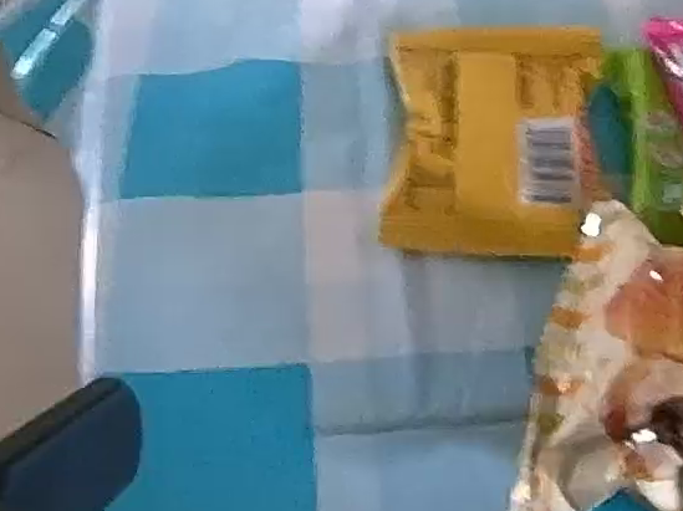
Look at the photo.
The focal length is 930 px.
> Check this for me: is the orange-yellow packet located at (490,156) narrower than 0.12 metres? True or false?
true
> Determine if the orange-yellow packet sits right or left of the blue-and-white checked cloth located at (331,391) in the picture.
right
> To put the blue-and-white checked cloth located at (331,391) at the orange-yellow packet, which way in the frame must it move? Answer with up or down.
up
